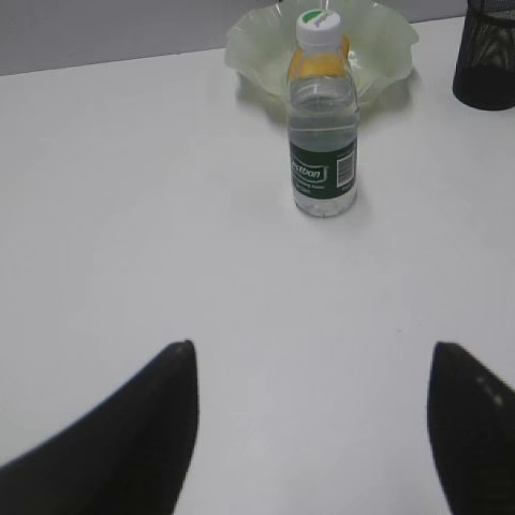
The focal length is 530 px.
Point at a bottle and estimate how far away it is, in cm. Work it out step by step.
Pixel: (321, 129)
Edge pixels: (287, 108), (358, 108)
Size in pixels = 358 - 287 = 71 px
Physical size ≈ 5.6 cm
Depth = focal length * physical size / size in pixels = 530 * 5.6 / 71 = 41.8 cm
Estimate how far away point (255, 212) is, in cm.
48.8
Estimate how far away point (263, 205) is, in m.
0.49
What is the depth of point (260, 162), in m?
0.53
